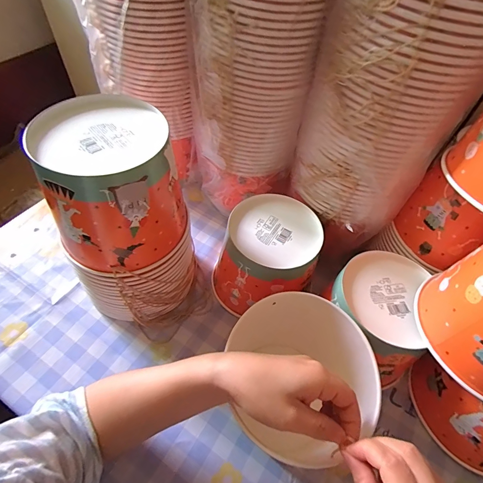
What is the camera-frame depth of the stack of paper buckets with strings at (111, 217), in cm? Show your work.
Opposite edges: (68, 98), (169, 340)
Actual size across the view ≈ 33.0 cm
Size in the image = sqrt((169 - 68)^2 + (340 - 98)^2) = 262 px
Focal length ≈ 320 px
Distance = focal length * actual size / size in the image = 320 * 33.0 / 262 = 40.3 cm
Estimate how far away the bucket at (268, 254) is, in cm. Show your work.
Opposite edges: (242, 200), (242, 314)
Actual size across the view ≈ 16.9 cm
Size in the image = 314 - 200 = 114 px
Distance = focal length * actual size / size in the image = 320 * 16.9 / 114 = 47.4 cm
